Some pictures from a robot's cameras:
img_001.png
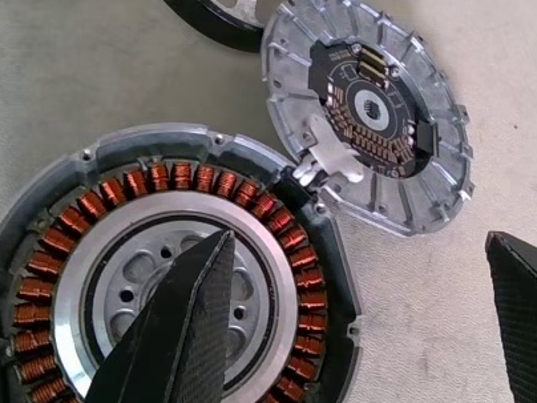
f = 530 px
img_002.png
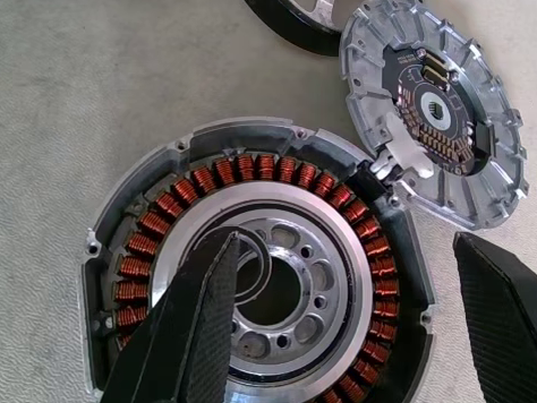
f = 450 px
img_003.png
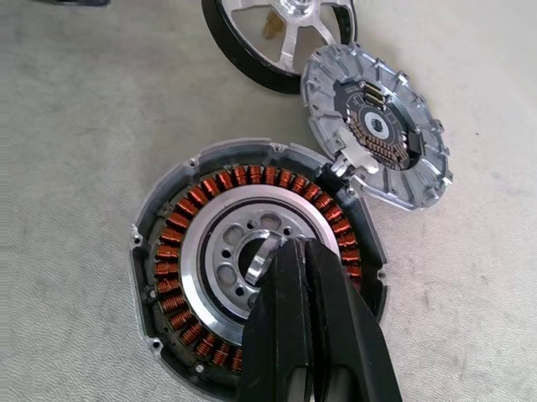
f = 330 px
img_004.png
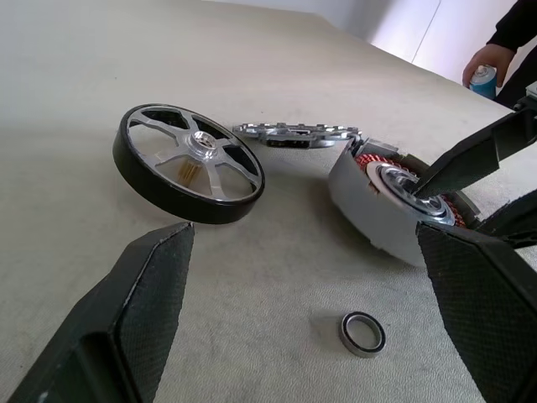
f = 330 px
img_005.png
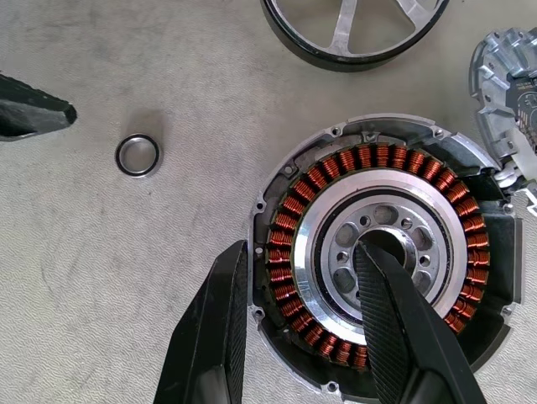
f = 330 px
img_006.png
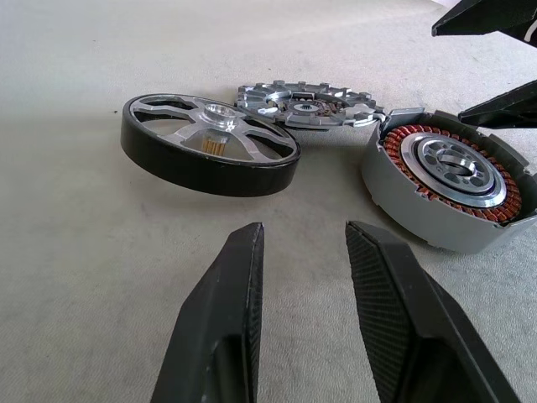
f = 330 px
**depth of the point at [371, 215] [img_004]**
18.3 cm

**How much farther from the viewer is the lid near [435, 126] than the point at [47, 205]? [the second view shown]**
2.1 cm

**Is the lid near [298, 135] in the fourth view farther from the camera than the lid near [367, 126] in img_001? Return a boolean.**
True

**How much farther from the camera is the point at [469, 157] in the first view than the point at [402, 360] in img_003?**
5.0 cm

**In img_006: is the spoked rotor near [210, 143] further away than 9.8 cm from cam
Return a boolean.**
True

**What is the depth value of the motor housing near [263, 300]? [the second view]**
11.8 cm

